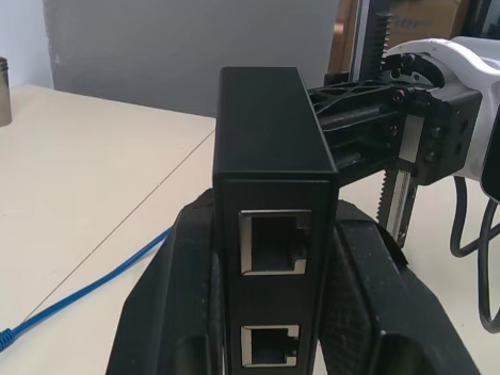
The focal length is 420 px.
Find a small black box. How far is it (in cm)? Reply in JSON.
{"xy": [274, 167], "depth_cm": 6.9}
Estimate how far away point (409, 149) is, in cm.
17.0
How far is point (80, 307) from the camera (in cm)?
32.4
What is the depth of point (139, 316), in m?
0.062
